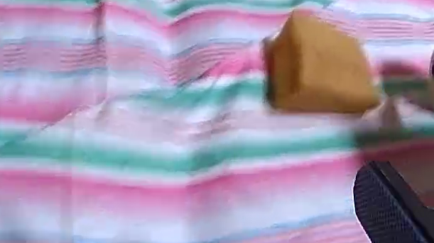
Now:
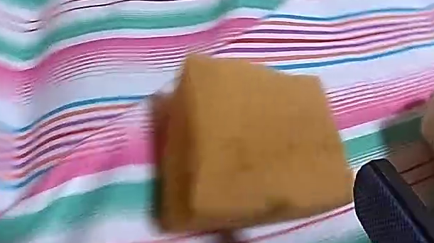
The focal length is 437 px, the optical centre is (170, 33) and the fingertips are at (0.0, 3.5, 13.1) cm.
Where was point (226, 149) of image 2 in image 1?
[318, 56]
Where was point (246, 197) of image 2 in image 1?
[327, 82]
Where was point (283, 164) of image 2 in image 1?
[344, 72]
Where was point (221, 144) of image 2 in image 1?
[315, 53]
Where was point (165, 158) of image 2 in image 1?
[275, 70]
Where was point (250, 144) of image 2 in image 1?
[328, 57]
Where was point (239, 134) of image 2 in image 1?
[322, 51]
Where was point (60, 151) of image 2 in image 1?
[209, 63]
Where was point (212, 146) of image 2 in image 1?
[311, 53]
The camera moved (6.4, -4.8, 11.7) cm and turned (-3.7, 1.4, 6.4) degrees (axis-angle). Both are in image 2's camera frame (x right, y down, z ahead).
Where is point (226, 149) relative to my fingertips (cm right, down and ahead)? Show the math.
Same point in image 1: (318, 56)
Lens distortion: small
With the camera's turn undone = (318, 56) rotated by (3.7, -1.4, -6.4) degrees = (306, 12)
Parallax in y = 12 - 149 = -137 px
Pixels from centre = 12 - 33 = -21 px
Depth = (focal length × move down - pixels from centre × move ahead) / parallax = (437 × (-4.8) - (-21) × 11.7) / (-137) = (-2097.6 - (-245.7)) / (-137) = -1851.9 / (-137) = 13.5 cm
Right of the camera = (x - centre x) × depth / focal length = (226 - 170) × 13.5 / 437 = 1.7 cm
Down from the camera = (y - centre y) × depth / focal length = (149 - 33) × 13.5 / 437 = 3.6 cm
Offset = (right, down, depth) - fingertips = (1.7, 3.6, 13.5) - (0.0, 3.5, 13.1) = (1.7, 0.1, 0.4) cm
If I closed now, would that point be between the fingertips? yes
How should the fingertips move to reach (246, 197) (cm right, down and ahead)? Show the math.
Same point in image 1: (327, 82)
Lens distortion: noticeable, but triangulation still works here
With the camera's turn undone = (327, 82) rotated by (3.7, -1.4, -6.4) degrees = (317, 36)
Parallax in y = 36 - 197 = -161 px
Pixels from centre = 36 - 33 = 3 px
Depth = (focal length × move down - pixels from centre × move ahead) / parallax = (437 × (-4.8) - 3 × 11.7) / (-161) = (-2097.6 - 35.1) / (-161) = -2132.7 / (-161) = 13.2 cm
Right of the camera ≈ 2.5 cm
Down from the camera ≈ 5.3 cm
Offset = (right, down, depth) - fingertips = (2.5, 5.3, 13.2) - (0.0, 3.5, 13.1) = (2.5, 1.8, 0.1) cm
If I closed now, would that point be between the fingertips? no
